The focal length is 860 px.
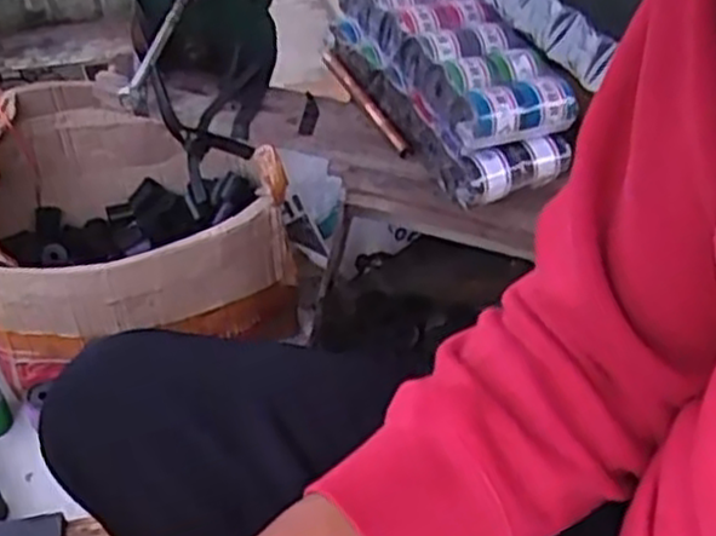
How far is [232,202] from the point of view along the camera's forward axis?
1103 millimetres

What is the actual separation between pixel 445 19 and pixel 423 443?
0.503 meters

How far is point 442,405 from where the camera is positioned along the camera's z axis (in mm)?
426

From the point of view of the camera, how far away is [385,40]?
81.2 cm

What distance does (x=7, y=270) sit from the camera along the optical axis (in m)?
0.837

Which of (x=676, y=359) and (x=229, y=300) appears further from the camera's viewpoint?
(x=229, y=300)

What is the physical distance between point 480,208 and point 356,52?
207mm

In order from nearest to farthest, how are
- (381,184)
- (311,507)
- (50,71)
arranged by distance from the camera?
1. (311,507)
2. (381,184)
3. (50,71)

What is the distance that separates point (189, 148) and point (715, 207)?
62.1 centimetres

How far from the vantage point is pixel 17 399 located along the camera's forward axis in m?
0.999

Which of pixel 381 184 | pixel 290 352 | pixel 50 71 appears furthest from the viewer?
pixel 50 71

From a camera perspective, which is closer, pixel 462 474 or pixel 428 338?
pixel 462 474

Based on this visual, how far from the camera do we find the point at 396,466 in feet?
1.337

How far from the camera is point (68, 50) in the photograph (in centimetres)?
250.3

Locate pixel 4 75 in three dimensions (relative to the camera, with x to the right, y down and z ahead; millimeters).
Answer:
(-1012, -549, 2407)

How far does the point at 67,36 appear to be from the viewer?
2526mm

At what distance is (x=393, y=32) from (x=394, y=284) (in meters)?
0.392

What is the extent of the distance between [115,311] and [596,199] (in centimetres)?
60.1

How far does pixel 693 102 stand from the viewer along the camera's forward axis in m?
0.322

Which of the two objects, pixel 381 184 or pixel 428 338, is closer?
pixel 381 184

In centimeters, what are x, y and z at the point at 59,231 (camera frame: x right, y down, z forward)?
(-39.6, -4.8, 111.4)

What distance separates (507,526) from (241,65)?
0.528m

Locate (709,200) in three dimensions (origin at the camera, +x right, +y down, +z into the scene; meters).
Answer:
(0.125, -0.024, 0.329)
